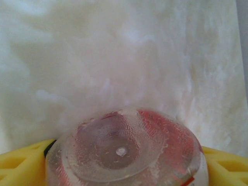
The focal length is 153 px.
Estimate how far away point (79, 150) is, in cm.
6.8
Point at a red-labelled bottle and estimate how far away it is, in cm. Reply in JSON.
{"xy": [124, 149], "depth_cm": 6.7}
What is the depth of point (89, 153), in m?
0.067
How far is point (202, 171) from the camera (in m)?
0.059
